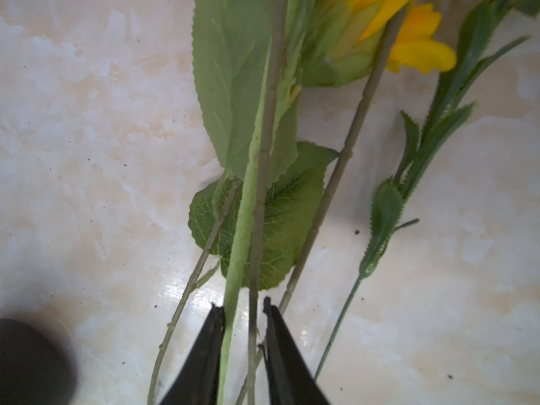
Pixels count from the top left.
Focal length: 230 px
Sorting the yellow pompom flower @ (348,23) and the stem @ (195,274) by pixel row counted from the top, smallest first, which ends up first in the list: the stem @ (195,274) or the yellow pompom flower @ (348,23)?

The yellow pompom flower.

Someone told to hand over the right one of the yellow pompom flower @ (348,23) and the stem @ (195,274), as seen in this photo, gives the yellow pompom flower @ (348,23). Was that wrong?

No.

With focus locked on the yellow pompom flower @ (348,23), does the stem @ (195,274) sit behind the focus or in front of the focus?

Behind the focus.

Relative to the stem @ (195,274), does the yellow pompom flower @ (348,23) belong to the background or the foreground of the shot?

The foreground.

Is it wrong to say the yellow pompom flower @ (348,23) isn't to the left of the stem @ (195,274)?

No.

